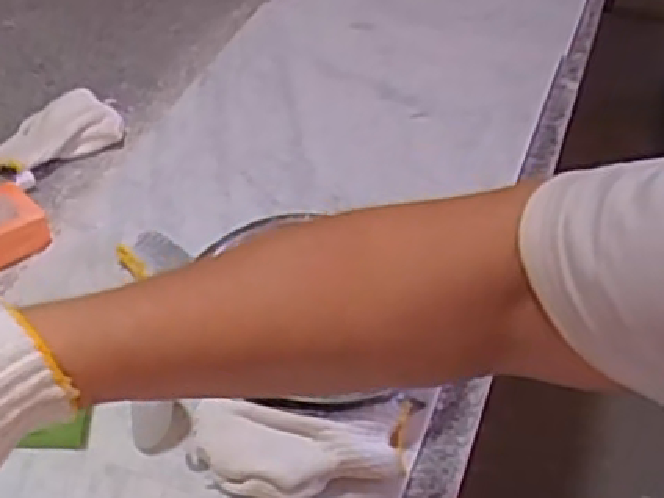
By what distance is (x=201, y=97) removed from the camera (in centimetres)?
81.9

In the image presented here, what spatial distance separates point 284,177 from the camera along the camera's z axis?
29.04 inches

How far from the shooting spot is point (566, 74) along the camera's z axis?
0.908 meters

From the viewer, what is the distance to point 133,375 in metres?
0.314

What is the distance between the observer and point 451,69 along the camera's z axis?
876mm

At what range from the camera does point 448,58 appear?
890 millimetres

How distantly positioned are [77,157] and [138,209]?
101 mm

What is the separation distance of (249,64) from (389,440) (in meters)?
0.457

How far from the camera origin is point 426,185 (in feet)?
2.508

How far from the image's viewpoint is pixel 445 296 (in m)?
0.343

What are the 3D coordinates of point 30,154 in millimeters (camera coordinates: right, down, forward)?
(-253, -80, 711)

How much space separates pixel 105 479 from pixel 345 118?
433 millimetres

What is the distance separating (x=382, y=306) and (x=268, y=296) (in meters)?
0.044

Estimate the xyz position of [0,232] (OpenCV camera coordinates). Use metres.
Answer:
(-0.243, -0.013, 0.614)

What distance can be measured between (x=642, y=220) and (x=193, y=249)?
384 mm

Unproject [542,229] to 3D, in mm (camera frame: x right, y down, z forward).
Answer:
(75, -5, 350)

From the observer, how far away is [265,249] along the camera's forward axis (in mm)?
336
